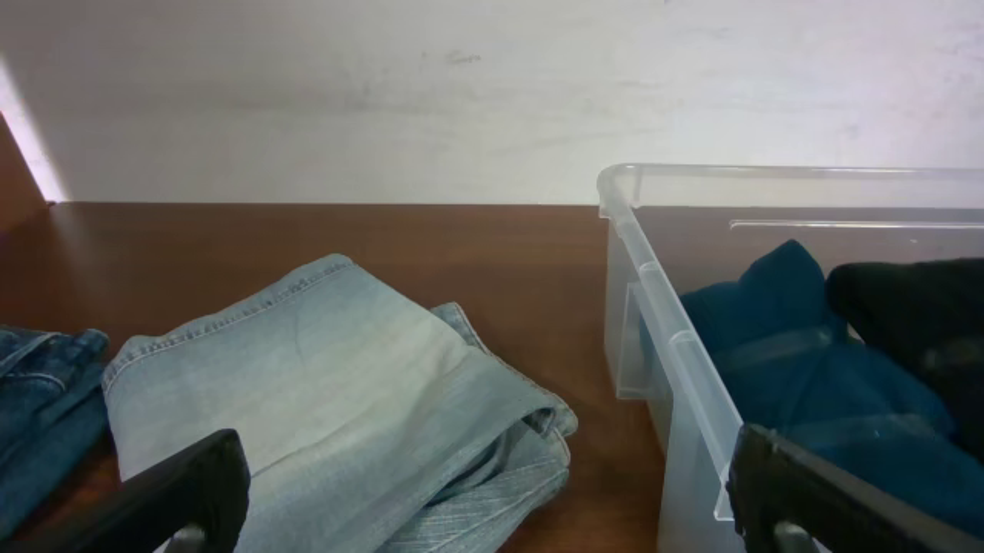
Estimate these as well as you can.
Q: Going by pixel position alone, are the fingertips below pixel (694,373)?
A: yes
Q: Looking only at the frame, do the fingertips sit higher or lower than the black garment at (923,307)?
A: lower
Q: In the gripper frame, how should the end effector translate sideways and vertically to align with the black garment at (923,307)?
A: right: 238 mm, down: 63 mm
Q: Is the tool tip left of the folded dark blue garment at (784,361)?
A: yes
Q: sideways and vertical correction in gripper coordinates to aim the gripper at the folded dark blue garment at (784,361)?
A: right: 152 mm, down: 81 mm
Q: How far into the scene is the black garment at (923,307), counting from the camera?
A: about 273 mm
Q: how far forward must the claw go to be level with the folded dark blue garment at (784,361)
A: about 142 mm
